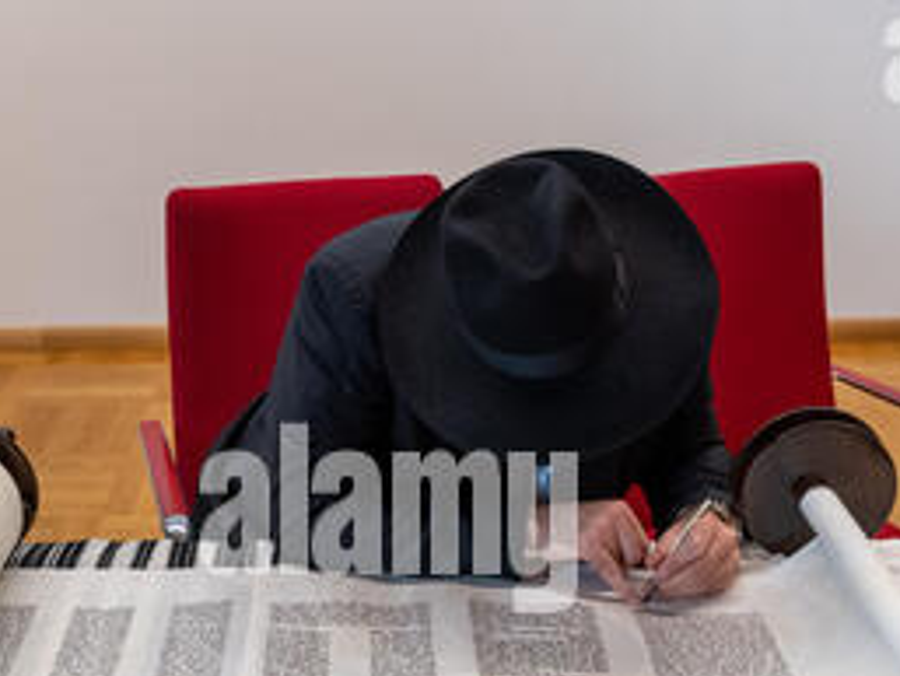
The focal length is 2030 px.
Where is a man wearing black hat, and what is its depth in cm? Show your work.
Location: (527, 355)
Edges: (302, 278), (709, 418)
Size in the image = √((709 - 302)² + (418 - 278)²) = 430 px
True size ≈ 39.9 cm
Depth = focal length · true size / size in the image = 2030 · 39.9 / 430 = 188.4 cm
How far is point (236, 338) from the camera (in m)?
2.593
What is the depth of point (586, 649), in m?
1.895
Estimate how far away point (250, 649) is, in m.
1.889
